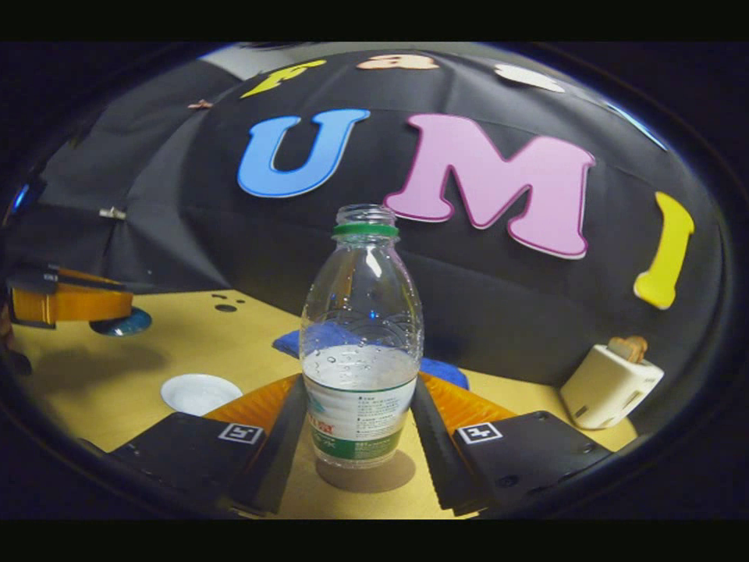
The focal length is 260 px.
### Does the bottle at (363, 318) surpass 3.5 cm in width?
yep

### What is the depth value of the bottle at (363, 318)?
112 mm

